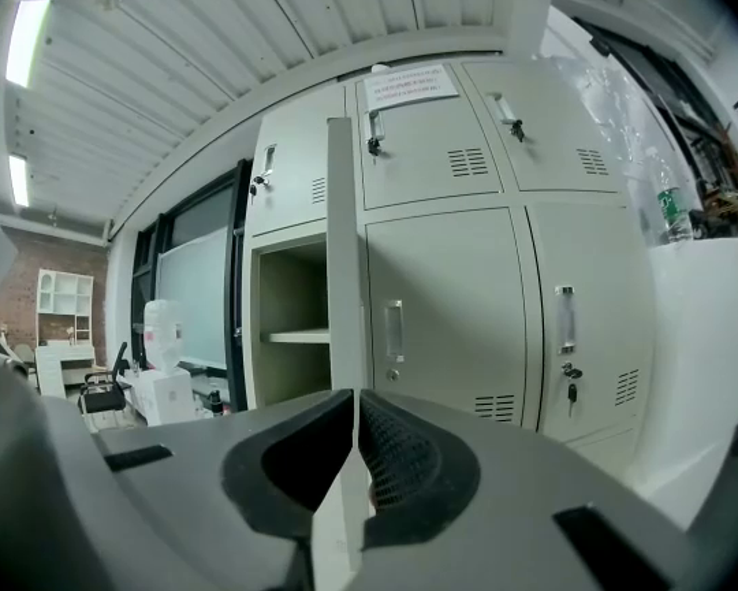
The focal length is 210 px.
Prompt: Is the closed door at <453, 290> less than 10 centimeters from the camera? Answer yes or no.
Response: No.

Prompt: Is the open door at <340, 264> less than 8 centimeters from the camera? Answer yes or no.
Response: No.

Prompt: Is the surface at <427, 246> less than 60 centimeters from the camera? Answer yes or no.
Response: Yes.

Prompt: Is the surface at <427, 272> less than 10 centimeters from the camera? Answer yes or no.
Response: No.

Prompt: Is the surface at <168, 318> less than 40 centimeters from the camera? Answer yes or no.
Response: No.

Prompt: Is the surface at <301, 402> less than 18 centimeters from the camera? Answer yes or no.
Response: Yes.

